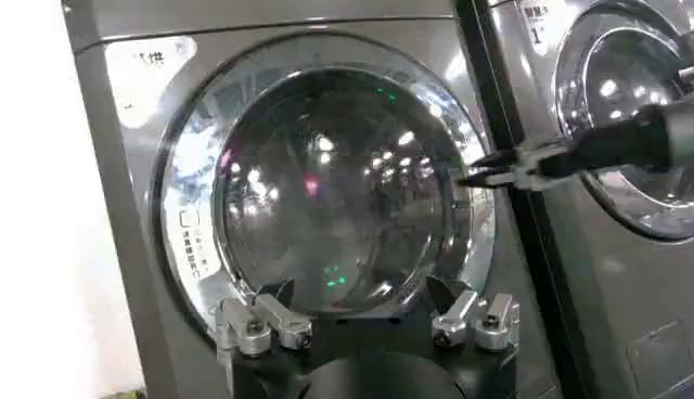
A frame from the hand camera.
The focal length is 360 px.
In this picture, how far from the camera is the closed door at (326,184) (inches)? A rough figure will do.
24
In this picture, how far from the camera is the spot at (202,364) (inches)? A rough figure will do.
20
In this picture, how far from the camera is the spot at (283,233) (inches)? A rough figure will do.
23
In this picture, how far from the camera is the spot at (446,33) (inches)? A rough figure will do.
27
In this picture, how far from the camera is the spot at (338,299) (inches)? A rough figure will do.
23
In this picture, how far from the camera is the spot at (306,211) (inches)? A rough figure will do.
23
